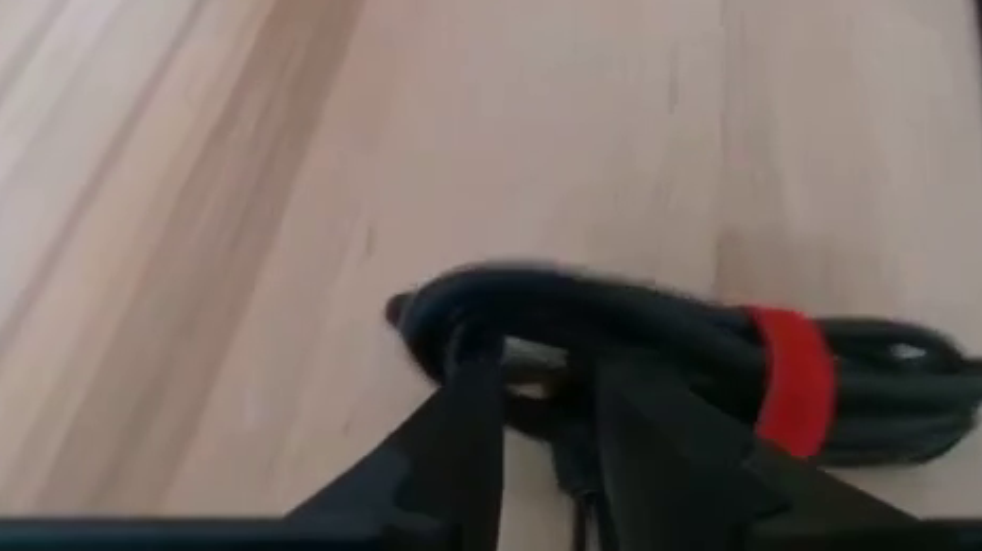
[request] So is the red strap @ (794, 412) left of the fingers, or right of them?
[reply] Right.
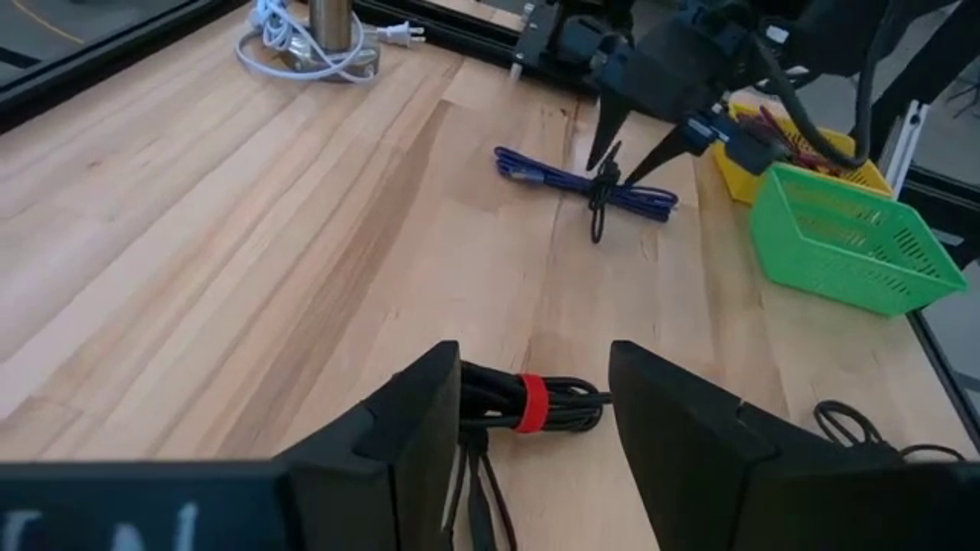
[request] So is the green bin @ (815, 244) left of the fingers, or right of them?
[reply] Right.
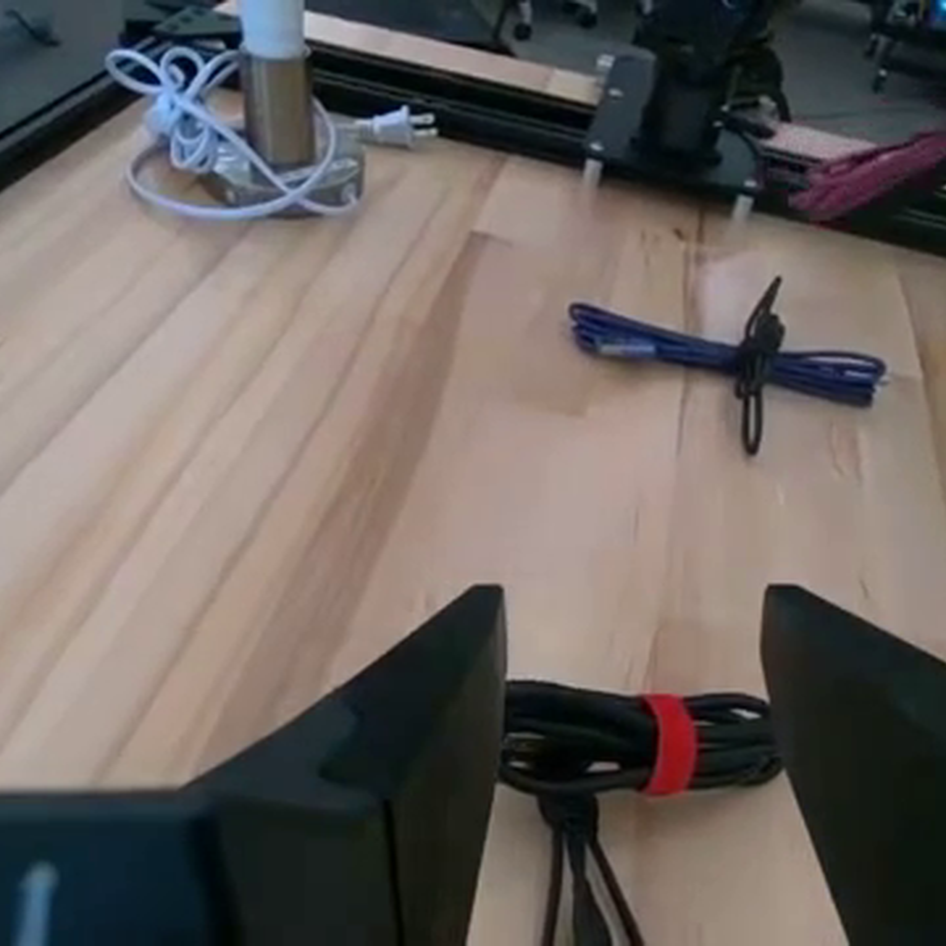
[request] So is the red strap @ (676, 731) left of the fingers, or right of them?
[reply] Right.
